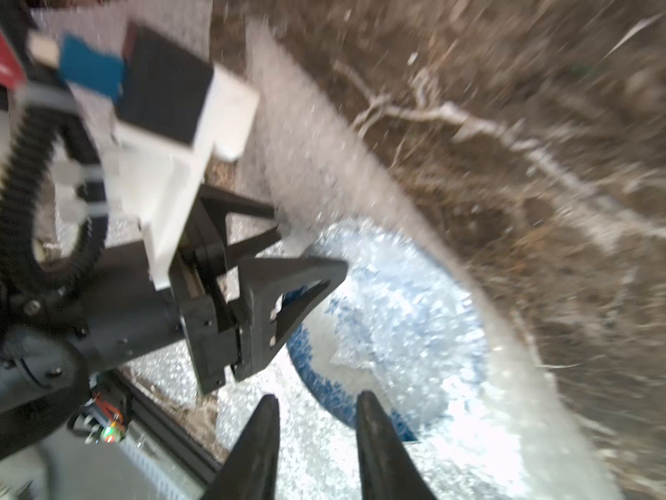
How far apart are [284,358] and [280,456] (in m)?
0.105

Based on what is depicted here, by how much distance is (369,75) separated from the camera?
0.192 metres

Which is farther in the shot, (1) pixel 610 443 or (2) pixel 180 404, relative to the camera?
(2) pixel 180 404

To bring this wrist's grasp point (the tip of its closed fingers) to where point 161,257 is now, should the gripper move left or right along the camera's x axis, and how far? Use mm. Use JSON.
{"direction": "left", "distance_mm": 69}

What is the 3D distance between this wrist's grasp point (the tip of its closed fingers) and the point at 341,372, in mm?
98

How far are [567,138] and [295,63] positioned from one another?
0.180 meters

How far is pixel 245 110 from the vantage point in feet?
0.368

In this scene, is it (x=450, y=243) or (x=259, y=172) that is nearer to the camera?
(x=450, y=243)

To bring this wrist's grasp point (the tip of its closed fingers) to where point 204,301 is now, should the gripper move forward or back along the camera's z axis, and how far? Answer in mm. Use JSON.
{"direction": "forward", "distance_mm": 19}

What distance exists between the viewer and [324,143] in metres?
0.212

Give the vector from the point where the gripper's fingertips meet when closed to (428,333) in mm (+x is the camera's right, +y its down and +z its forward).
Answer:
(60, -6, 70)

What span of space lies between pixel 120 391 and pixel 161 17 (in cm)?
44.0

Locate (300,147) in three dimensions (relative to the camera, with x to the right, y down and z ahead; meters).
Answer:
(-0.026, -0.076, 0.220)

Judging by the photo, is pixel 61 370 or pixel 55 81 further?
pixel 61 370

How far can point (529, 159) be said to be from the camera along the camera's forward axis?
16.6 centimetres

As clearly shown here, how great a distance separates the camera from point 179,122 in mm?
99

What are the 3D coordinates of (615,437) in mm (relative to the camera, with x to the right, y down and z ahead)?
(163, 101, 172)

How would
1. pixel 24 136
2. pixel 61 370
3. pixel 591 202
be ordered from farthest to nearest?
pixel 591 202 > pixel 61 370 > pixel 24 136

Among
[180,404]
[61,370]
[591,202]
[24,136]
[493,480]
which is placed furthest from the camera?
[180,404]

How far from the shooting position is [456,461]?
212 millimetres

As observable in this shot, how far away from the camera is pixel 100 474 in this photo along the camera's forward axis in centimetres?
47.9

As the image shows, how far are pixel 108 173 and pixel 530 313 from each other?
0.752 ft

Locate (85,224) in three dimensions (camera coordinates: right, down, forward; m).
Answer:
(-0.100, -0.009, 0.107)

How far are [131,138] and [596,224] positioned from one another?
223 mm

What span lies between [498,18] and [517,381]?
0.202 m

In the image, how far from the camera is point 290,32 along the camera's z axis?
0.208 metres

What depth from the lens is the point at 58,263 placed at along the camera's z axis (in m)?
0.110
